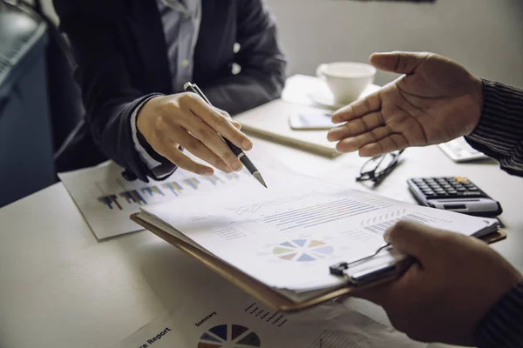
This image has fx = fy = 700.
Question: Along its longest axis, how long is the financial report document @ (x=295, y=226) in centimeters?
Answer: approx. 31.5 centimeters

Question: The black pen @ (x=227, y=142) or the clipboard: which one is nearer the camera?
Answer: the clipboard

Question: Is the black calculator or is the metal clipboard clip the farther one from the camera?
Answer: the black calculator

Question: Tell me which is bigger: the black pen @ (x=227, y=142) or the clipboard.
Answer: the clipboard

